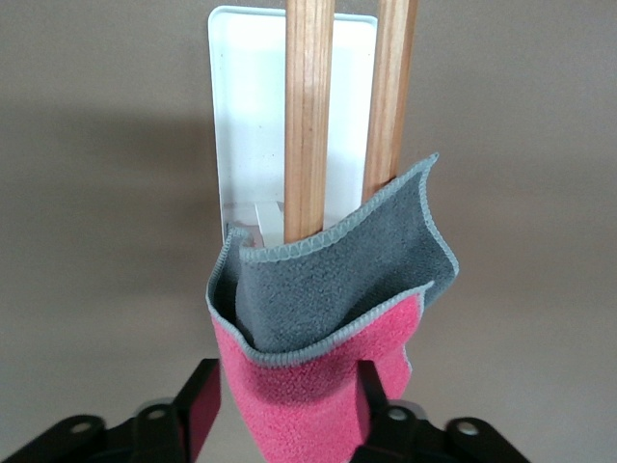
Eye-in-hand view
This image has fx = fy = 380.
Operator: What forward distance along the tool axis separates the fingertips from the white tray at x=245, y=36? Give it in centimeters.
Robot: Approx. 6.5cm.
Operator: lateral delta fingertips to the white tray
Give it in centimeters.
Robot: Just about 2.8cm left.
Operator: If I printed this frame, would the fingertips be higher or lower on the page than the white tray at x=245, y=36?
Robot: In the frame, the fingertips appear lower than the white tray at x=245, y=36.
